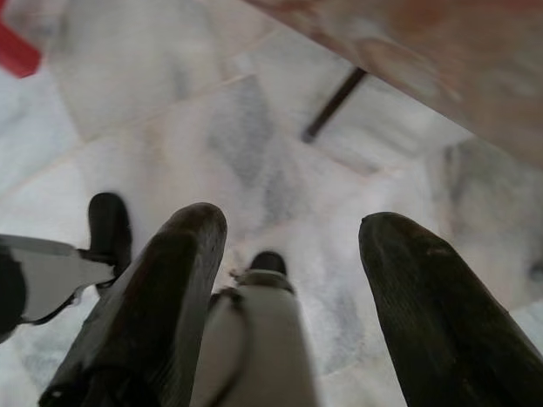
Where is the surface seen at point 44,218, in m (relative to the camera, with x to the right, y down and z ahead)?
(-0.420, 0.027, 0.641)

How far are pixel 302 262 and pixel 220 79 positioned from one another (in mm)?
360

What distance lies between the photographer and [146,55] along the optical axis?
625 millimetres

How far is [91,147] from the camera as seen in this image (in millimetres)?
633

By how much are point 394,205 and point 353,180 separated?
0.085 meters

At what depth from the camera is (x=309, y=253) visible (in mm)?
626

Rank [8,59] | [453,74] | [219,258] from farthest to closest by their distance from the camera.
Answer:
1. [8,59]
2. [453,74]
3. [219,258]

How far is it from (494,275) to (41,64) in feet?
2.961

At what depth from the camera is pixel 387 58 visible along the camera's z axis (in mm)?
328

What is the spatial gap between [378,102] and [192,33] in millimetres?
355

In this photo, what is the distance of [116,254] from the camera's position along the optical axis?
0.585 metres

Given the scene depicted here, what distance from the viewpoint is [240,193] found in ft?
2.059

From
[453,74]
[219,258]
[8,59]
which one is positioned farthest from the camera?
[8,59]

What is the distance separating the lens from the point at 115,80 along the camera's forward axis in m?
0.628

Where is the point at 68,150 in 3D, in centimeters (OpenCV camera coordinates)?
(-37.2, -9.7, 63.5)

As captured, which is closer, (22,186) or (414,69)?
(414,69)

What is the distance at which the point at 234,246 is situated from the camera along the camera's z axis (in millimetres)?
631

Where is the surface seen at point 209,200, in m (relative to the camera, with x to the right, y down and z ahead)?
(-0.112, -0.006, 0.629)

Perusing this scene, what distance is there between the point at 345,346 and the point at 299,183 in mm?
305

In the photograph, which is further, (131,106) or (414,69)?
(131,106)

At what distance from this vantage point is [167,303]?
0.197 feet

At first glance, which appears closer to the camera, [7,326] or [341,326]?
[7,326]

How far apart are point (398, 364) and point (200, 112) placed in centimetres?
60.6
